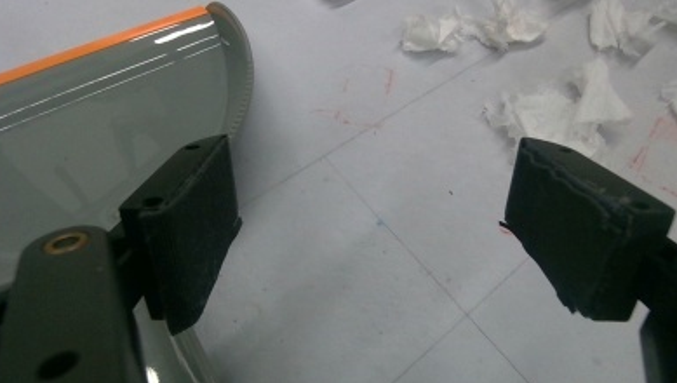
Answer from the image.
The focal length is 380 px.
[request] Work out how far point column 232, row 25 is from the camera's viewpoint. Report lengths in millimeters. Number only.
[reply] 203
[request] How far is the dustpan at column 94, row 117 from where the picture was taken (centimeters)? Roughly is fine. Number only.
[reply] 19
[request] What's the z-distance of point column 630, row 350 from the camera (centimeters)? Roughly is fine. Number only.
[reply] 13
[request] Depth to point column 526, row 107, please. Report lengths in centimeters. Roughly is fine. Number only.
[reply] 19
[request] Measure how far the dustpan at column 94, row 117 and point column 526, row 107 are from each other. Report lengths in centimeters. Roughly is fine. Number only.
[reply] 22
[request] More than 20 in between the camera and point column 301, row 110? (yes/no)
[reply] no
